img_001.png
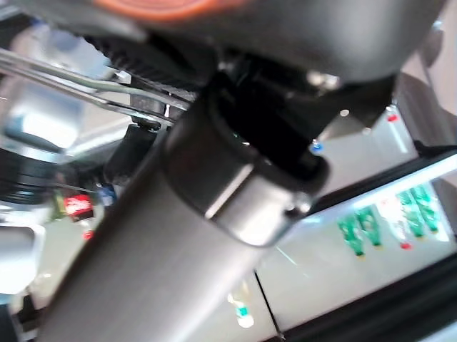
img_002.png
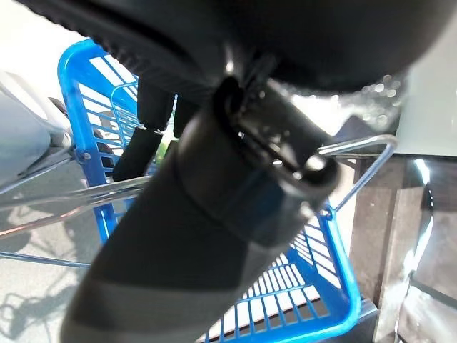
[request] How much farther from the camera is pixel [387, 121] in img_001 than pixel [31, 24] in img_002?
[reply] 50.5cm
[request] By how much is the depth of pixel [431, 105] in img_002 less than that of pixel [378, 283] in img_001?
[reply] 25.5cm
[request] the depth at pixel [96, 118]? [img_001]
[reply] 58.5cm
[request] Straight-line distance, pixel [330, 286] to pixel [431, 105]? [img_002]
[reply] 60.6cm
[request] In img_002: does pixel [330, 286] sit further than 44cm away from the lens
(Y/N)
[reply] N
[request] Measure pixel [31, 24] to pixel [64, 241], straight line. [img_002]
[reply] 40.1cm
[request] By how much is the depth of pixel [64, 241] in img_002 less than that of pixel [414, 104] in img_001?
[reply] 53.0cm
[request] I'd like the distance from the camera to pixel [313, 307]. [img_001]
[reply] 79.9cm
